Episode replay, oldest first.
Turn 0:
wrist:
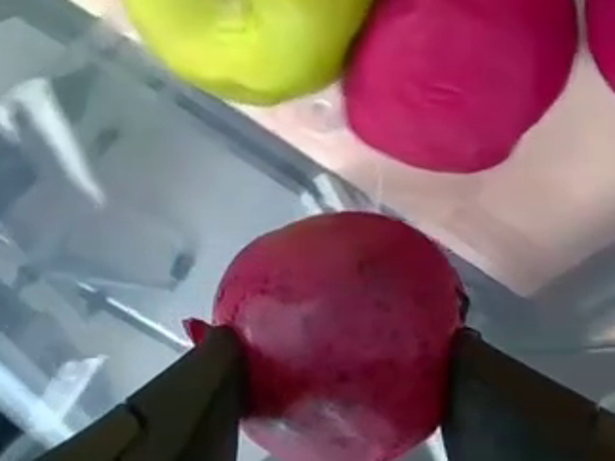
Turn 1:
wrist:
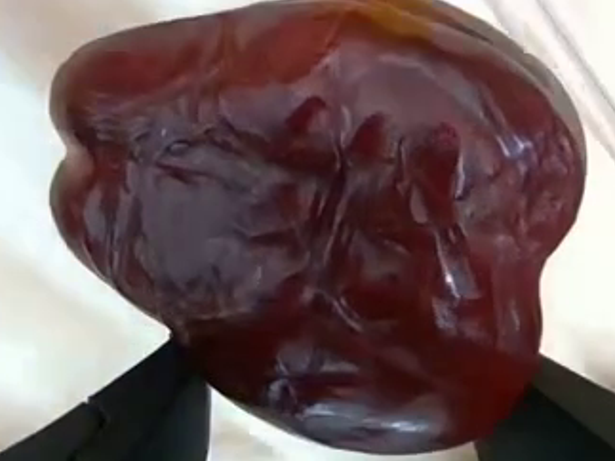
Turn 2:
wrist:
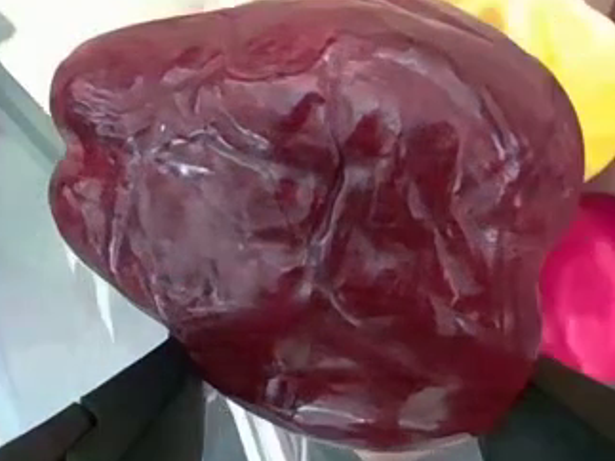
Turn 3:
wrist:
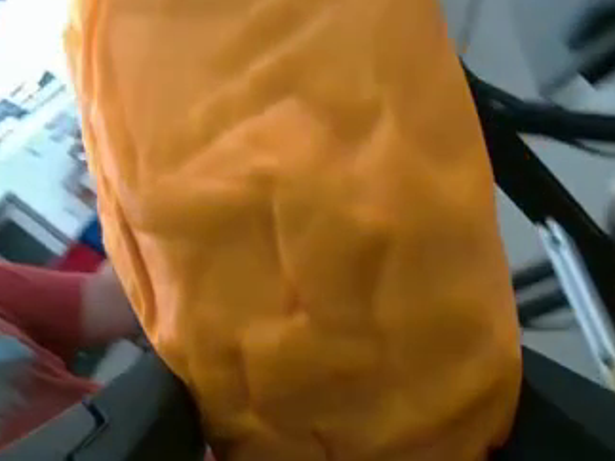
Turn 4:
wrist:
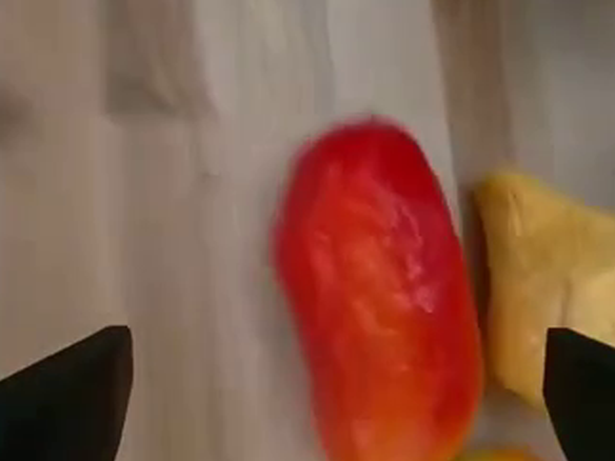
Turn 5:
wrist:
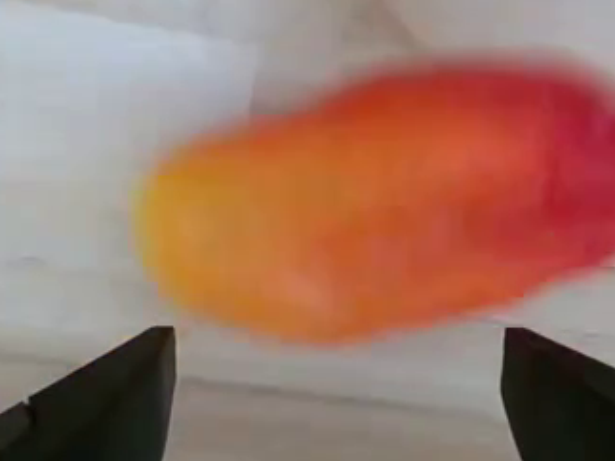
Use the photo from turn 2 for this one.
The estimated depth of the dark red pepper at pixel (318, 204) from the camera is 8.0 cm.
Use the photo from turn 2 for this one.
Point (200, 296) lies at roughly 8.6 cm from the camera.
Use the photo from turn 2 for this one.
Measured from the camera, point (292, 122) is 7.8 cm away.
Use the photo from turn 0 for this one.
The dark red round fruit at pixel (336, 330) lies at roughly 9.1 cm from the camera.
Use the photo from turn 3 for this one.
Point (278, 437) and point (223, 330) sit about 1.7 cm from each other.
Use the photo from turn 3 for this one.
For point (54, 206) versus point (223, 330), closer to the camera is point (223, 330).
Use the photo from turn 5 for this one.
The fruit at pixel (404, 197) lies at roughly 15.9 cm from the camera.
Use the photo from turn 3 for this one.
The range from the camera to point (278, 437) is 8.3 cm.
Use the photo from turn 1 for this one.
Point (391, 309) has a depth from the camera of 8.0 cm.
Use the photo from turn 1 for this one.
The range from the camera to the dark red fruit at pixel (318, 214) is 7.8 cm.
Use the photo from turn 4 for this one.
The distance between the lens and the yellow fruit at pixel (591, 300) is 18.7 cm.
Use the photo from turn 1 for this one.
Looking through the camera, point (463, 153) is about 7.7 cm away.
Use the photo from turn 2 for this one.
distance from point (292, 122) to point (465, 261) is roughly 2.9 cm
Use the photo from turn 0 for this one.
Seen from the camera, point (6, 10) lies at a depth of 24.4 cm.
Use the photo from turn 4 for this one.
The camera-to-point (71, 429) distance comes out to 8.0 cm.
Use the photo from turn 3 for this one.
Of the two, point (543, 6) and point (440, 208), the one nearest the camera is point (440, 208).
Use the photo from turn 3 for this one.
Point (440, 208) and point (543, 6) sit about 124.6 cm from each other.
